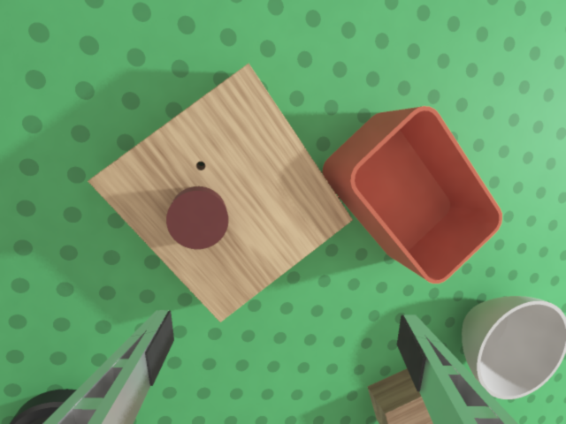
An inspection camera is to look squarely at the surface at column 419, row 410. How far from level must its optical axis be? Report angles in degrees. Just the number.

90

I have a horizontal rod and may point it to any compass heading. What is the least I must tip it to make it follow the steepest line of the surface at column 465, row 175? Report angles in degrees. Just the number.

90

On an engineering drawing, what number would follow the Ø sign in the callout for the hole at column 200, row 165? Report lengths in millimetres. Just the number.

8

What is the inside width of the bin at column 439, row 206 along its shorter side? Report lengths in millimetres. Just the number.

90

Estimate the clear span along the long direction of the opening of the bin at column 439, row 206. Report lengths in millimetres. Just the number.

141

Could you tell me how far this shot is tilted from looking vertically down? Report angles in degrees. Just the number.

18

